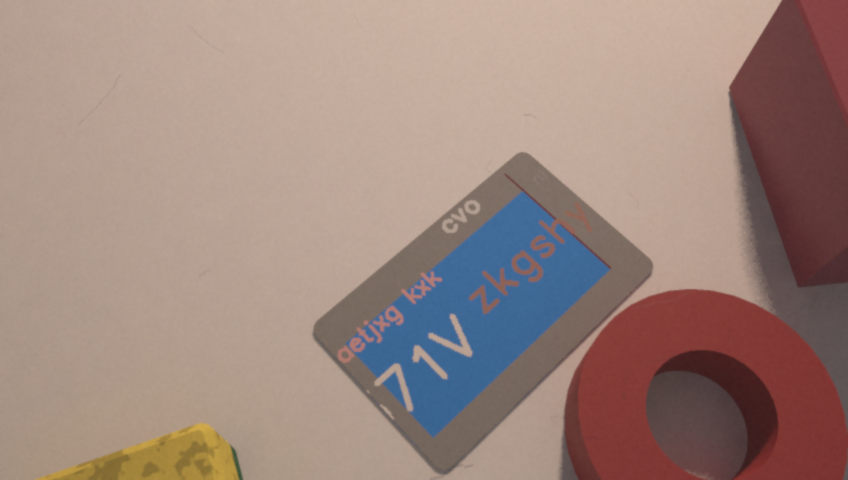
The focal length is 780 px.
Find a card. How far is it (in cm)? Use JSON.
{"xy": [481, 307], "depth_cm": 21.9}
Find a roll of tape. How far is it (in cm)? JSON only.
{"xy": [719, 352], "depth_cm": 19.6}
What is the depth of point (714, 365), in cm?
20.4
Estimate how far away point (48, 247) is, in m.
0.23
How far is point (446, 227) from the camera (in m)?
0.23
